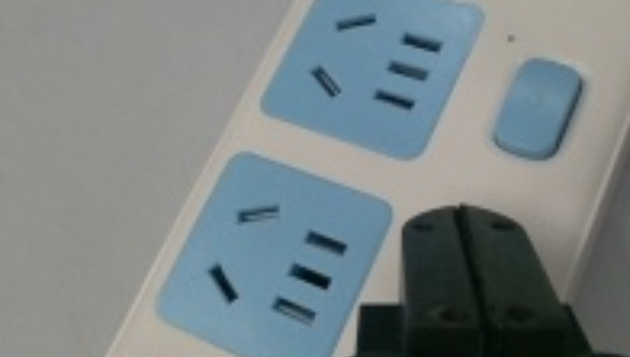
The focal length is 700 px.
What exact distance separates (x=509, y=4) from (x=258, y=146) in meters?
0.054

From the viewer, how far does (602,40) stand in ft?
0.396

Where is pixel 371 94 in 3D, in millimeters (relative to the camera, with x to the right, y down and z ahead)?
(11, -15, 130)

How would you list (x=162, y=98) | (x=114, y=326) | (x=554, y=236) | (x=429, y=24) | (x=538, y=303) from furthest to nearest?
(x=162, y=98) → (x=114, y=326) → (x=429, y=24) → (x=554, y=236) → (x=538, y=303)

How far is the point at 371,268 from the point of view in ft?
0.384

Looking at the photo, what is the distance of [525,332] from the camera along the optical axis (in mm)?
70

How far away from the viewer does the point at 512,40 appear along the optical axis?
12.5 cm

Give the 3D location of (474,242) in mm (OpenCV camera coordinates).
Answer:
(20, 8, 87)

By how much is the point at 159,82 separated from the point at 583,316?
0.118m

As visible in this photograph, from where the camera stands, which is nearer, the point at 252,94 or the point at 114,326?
the point at 252,94

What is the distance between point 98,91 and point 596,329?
0.447 ft

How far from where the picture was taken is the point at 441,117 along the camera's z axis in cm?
12.4

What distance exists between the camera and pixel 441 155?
12.1cm

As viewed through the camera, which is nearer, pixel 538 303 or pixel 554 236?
pixel 538 303

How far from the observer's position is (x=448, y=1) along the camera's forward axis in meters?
0.132

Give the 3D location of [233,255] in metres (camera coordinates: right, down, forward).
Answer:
(-0.014, 0.014, 0.125)

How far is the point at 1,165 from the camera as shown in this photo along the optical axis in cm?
19.0

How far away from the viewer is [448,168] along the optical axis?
12.0 cm

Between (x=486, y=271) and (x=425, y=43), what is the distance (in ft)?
0.203

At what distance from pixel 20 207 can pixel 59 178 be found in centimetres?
1.2

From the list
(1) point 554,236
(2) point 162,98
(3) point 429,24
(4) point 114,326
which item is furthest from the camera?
(2) point 162,98

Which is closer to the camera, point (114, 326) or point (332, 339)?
point (332, 339)

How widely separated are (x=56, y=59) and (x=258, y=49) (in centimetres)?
5.9
